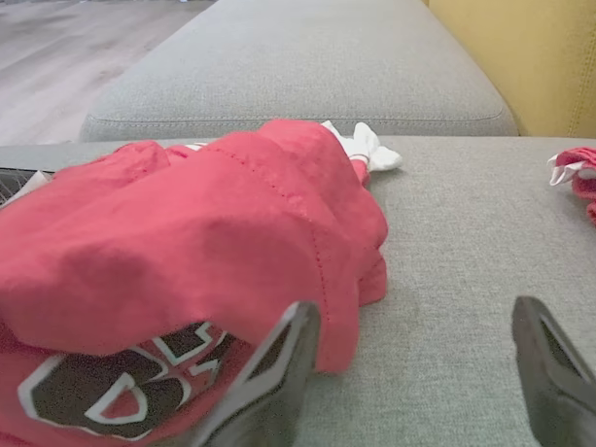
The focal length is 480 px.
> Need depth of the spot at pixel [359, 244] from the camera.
195 mm
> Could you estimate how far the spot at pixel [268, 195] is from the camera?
157 mm
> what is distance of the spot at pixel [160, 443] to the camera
172 mm
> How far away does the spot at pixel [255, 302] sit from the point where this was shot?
142 mm
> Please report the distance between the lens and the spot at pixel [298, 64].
669 mm
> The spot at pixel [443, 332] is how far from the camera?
202 mm
